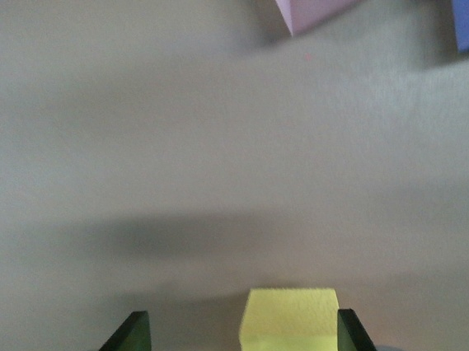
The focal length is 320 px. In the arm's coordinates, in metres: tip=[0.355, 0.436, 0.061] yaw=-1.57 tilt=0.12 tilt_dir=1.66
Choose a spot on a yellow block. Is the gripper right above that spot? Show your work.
Yellow block: at (289, 342)
Where the gripper would land: (260, 270)
Error right in the image ≈ 0.023 m
Error up in the image ≈ -0.018 m
Image right, in the arm's axes = (cos(yaw), sin(yaw)) = (cos(-1.57), sin(-1.57)) = (0.001, -1.000)
Image up, in the arm's axes = (-sin(yaw), cos(yaw)) = (1.000, 0.001)
Move = error right × image right + error up × image up = 0.023 × (0.001, -1.000) + (-0.018) × (1.000, 0.001) = (-0.018, -0.023) m
Target = tip + move = (0.355, 0.436) + (-0.018, -0.023) = (0.337, 0.413) m
Length of the move = √((-0.018)² + (-0.023)²) = 0.029 m
Lined up (within 0.02 m)? 0.029 ≥ 0.02, so no
